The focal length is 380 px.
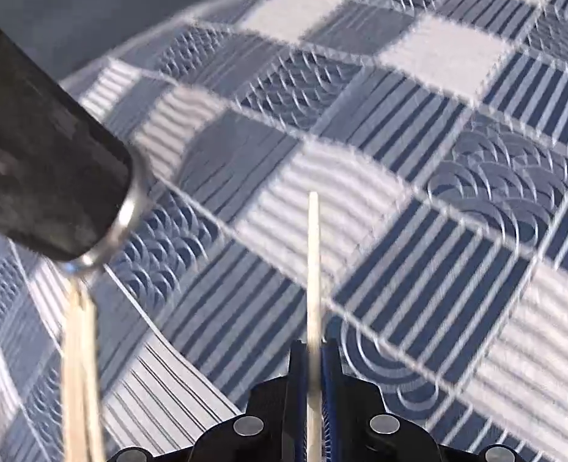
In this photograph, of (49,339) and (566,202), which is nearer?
(566,202)

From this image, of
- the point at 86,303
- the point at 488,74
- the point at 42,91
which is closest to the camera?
the point at 42,91

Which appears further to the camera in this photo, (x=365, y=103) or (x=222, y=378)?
(x=365, y=103)

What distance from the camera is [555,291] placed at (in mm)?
141

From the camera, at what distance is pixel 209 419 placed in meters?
0.17

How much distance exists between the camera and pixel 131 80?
34.1cm

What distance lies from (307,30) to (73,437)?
349 mm

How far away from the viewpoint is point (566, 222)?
151mm

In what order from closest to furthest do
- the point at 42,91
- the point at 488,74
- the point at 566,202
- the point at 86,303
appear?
the point at 566,202, the point at 42,91, the point at 488,74, the point at 86,303

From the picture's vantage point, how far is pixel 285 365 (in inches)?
6.85

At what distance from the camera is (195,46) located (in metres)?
0.32

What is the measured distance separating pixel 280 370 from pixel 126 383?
0.336 ft

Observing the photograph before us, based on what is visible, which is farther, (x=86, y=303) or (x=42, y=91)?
(x=86, y=303)

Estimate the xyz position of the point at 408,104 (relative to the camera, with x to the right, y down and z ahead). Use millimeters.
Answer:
(75, -78, 212)

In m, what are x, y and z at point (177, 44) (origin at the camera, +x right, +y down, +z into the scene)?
(-0.109, -0.189, 0.336)

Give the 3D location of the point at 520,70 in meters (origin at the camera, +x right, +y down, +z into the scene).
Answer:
(0.153, -0.110, 0.196)

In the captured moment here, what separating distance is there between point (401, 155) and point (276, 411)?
0.530ft

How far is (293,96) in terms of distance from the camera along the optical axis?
0.25m

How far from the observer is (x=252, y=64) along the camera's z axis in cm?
27.8

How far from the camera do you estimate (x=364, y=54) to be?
9.55 inches

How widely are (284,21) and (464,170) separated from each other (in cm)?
20.7

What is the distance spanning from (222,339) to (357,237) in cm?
8.9

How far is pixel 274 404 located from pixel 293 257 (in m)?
0.12
